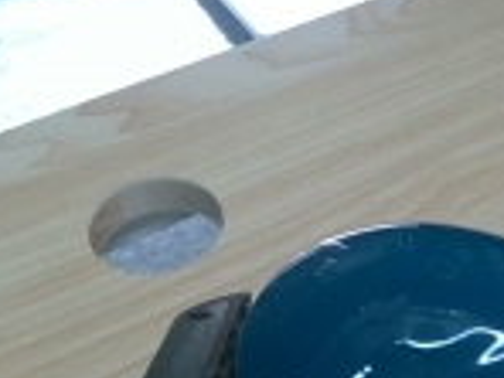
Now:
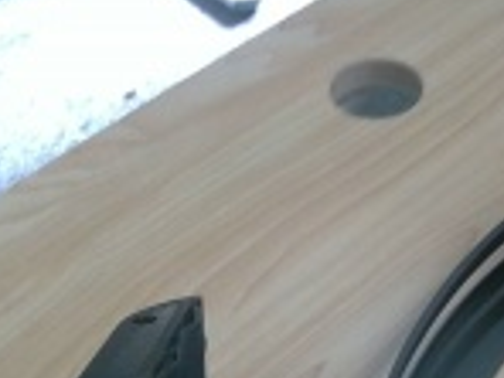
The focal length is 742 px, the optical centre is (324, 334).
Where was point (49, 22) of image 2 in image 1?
[69, 25]
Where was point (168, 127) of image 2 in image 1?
out of view
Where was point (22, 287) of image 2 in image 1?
out of view
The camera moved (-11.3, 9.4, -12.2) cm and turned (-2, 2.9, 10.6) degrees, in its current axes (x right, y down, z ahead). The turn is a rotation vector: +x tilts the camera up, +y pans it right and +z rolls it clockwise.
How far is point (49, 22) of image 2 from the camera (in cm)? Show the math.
Same point in image 1: (69, 25)
Lens distortion: small
Without the rotation = (69, 25) rotated by (2, -2.9, -10.6) degrees = (-35, 45)
Parallax in x = -35 - 49 = -84 px
Pixels from centre = -35 - 324 = -359 px
Depth = (focal length × move right - pixels from centre × move ahead) / parallax = (742 × (-11.3) - (-359) × (-12.2)) / (-84) = (-8384.6 - 4379.8) / (-84) = -12764.4 / (-84) = 152.0 cm
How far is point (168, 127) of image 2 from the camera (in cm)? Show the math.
Same point in image 1: out of view, so can't triangulate
Estimated depth ≈ 39.1 cm
